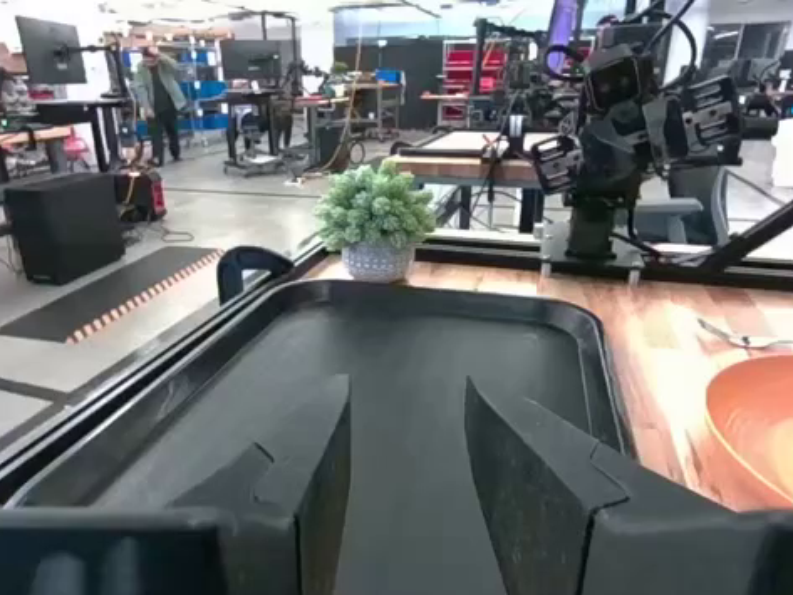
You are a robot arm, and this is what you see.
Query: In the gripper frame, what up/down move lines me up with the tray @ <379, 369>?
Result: down by 17.0 centimetres
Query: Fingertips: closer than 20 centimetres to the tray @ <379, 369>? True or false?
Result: false
